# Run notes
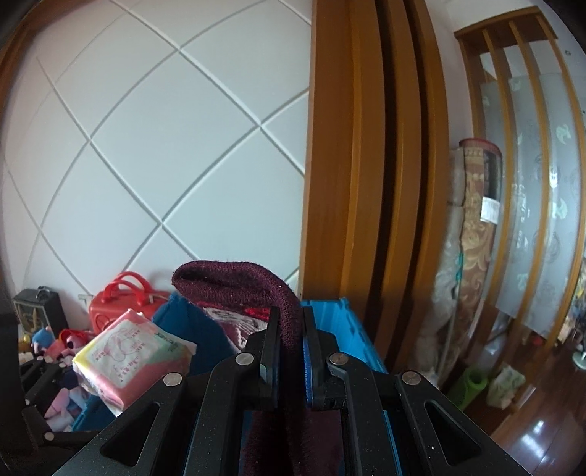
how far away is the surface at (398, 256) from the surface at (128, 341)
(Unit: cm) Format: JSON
{"value_cm": 69.7}
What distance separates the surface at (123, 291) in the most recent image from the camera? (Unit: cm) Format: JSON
{"value_cm": 57.0}
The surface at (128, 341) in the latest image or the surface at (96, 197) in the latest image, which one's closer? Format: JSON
{"value": "surface at (128, 341) in the latest image"}
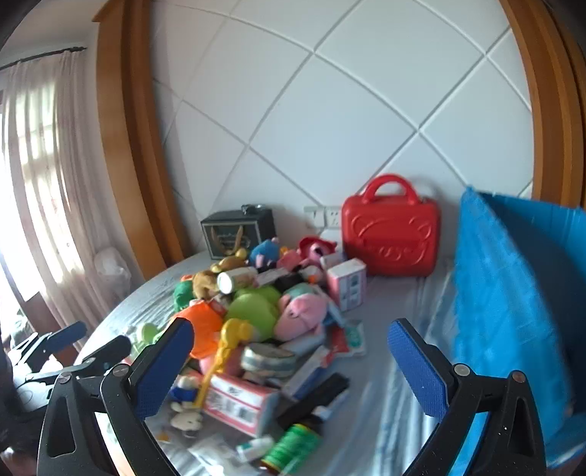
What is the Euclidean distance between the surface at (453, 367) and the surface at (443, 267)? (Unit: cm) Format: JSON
{"value_cm": 73.3}
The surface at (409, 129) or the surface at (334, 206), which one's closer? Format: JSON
{"value": "surface at (409, 129)"}
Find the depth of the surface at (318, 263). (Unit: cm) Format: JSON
{"value_cm": 63.3}
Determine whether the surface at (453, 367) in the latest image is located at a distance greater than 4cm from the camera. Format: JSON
{"value": true}
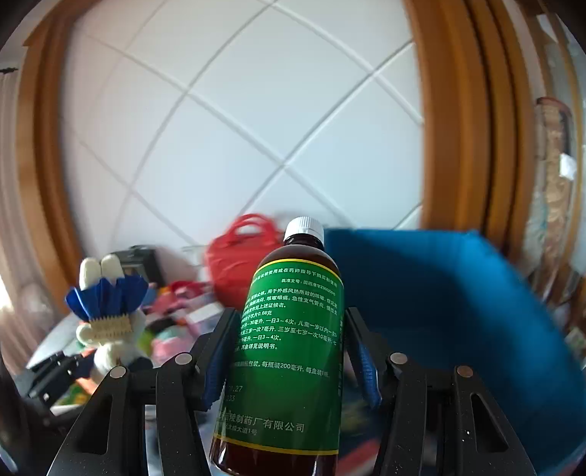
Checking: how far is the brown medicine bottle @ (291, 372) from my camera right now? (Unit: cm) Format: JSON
{"value_cm": 7.6}
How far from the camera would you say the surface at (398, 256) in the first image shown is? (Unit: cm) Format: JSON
{"value_cm": 66.7}
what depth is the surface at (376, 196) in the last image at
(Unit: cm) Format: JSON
{"value_cm": 71.8}
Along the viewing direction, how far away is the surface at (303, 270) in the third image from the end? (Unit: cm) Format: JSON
{"value_cm": 65.1}
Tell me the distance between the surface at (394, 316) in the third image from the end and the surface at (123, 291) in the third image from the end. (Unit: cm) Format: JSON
{"value_cm": 88.3}
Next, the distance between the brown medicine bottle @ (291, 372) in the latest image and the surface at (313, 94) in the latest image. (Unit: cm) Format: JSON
{"value_cm": 71.9}
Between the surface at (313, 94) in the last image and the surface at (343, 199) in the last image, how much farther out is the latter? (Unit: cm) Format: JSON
{"value_cm": 11.7}
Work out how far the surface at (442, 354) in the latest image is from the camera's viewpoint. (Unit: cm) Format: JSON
{"value_cm": 46.7}
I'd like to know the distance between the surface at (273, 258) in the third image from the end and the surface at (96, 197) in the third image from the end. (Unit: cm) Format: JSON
{"value_cm": 63.6}
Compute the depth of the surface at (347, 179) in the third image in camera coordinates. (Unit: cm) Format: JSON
{"value_cm": 70.2}
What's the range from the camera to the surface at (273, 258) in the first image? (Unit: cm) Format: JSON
{"value_cm": 73.4}
